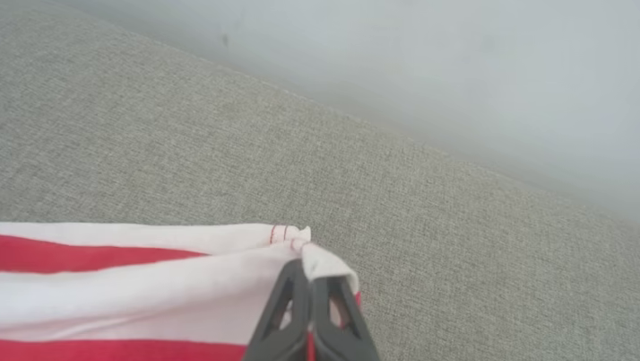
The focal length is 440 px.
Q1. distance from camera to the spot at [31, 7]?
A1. 28.0 centimetres

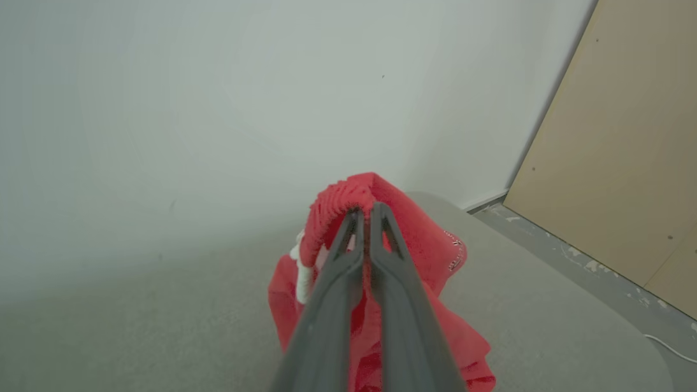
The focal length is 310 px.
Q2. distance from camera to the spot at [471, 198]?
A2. 112.6 centimetres

